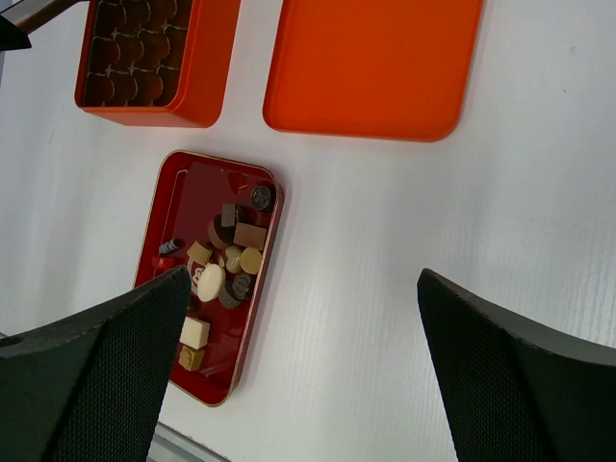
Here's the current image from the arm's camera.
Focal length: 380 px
| d(the spot at (x=339, y=172), the spot at (x=579, y=172)) (cm) | 17.7 |
| the spot at (x=47, y=212) → the spot at (x=83, y=66) length (cm) | 24.3 |
| farther of the spot at (x=47, y=212) and the spot at (x=177, y=271) | spot at (x=47, y=212) |
| viewer distance to the spot at (x=389, y=128) (cm) | 31.4 |
| the spot at (x=51, y=112) to the spot at (x=177, y=271) dist (cm) | 60.0 |
| the spot at (x=83, y=66)/the spot at (x=51, y=112) closer to camera | spot at (x=83, y=66) |
| estimated depth of the spot at (x=579, y=172) (cm) | 24.9 |
| depth to the spot at (x=339, y=172) (cm) | 33.5 |
